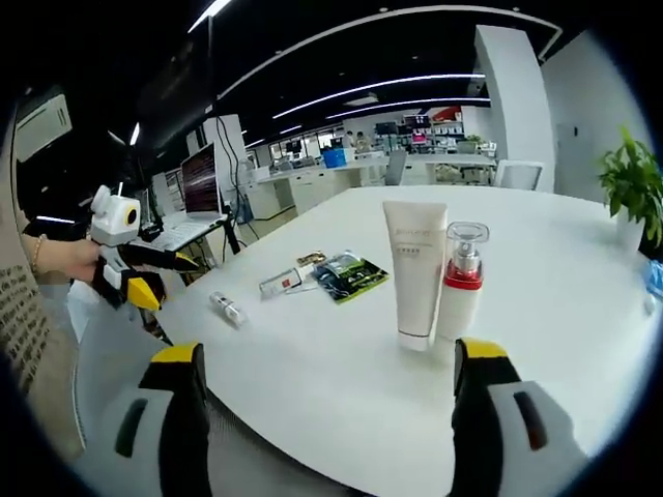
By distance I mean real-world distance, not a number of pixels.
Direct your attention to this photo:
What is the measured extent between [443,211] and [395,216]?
0.148ft

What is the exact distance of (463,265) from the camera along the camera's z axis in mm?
160

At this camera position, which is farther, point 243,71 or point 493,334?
point 243,71

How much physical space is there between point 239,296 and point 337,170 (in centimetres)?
246.7

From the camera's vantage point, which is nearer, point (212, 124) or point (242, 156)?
point (212, 124)

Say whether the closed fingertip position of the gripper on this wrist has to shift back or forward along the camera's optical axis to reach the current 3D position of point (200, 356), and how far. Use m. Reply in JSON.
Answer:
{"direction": "back", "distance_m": 0.040}

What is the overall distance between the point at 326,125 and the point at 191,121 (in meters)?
5.402

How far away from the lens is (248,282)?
1.622 feet

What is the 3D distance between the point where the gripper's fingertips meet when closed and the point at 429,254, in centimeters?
10.8

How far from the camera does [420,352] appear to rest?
23.5cm

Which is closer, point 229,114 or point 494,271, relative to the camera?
point 494,271

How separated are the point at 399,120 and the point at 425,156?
2903 millimetres

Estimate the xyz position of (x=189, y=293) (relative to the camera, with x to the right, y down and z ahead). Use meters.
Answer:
(-0.377, 0.122, 0.492)

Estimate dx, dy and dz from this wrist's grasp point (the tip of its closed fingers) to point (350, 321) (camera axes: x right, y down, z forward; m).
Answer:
(0.022, 0.056, 0.191)

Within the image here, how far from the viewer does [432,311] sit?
206 mm

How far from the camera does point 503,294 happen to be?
269 mm

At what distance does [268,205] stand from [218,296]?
11.778ft

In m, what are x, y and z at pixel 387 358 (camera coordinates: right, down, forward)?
(0.074, 0.138, 0.241)

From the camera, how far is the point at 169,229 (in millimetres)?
689

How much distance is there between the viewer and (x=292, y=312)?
1.201 ft

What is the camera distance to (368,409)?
18.4 centimetres

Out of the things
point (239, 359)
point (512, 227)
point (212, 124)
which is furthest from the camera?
point (212, 124)

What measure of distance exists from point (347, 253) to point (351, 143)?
5227 millimetres

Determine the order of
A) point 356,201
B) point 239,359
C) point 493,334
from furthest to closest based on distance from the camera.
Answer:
point 356,201
point 239,359
point 493,334

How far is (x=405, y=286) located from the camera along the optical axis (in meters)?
0.209

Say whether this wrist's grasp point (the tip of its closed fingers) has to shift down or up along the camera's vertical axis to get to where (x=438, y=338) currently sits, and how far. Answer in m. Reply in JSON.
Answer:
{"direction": "down", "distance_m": 0.042}

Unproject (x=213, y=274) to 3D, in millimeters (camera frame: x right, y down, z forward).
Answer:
(-335, 77, 570)
